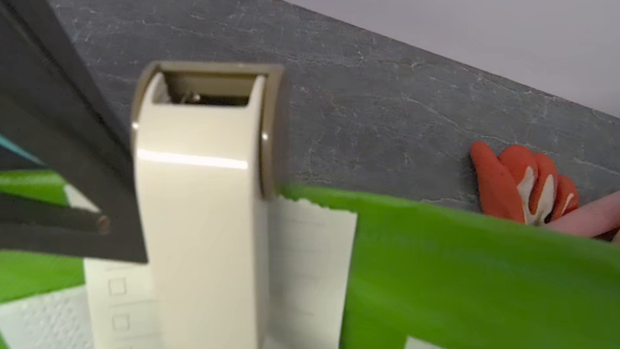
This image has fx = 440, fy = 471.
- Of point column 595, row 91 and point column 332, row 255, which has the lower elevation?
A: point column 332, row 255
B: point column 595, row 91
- B: point column 595, row 91
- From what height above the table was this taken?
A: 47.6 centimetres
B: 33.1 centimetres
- B: 33.1 centimetres
